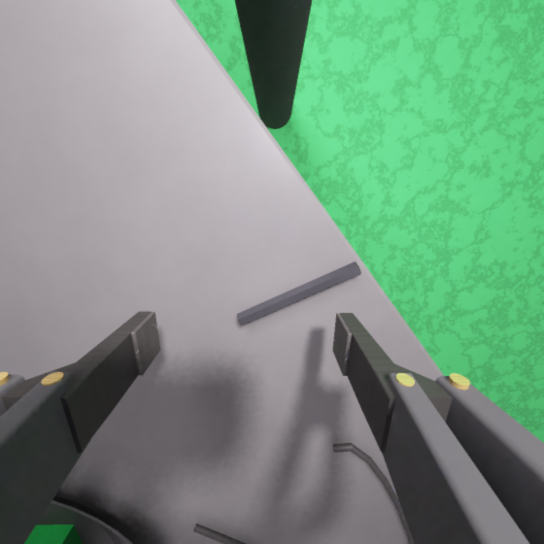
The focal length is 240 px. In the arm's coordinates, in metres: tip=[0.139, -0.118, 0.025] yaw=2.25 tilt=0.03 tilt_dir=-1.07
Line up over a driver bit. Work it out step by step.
Driver bit: pixel (299, 293)
Spot straight below the gripper: (253, 301)
Gap right in the image ≈ 0.027 m
Gap up in the image ≈ 0.009 m
Image right, in the arm's axes = (cos(yaw), sin(yaw)) = (cos(2.25), sin(2.25)) = (-0.628, 0.778)
Image up, in the arm's axes = (-sin(yaw), cos(yaw)) = (-0.778, -0.628)
Move = gap right · image right + gap up · image up = 0.027 · (-0.628, 0.778) + 0.009 · (-0.778, -0.628) = (-0.024, 0.015) m
New position = tip + move = (0.139, -0.118) + (-0.024, 0.015) = (0.115, -0.103) m
Length of the move = √((-0.024)² + 0.015²) = 0.028 m
Lined up already (within 0.02 m)? 0.028 ≥ 0.02, so no
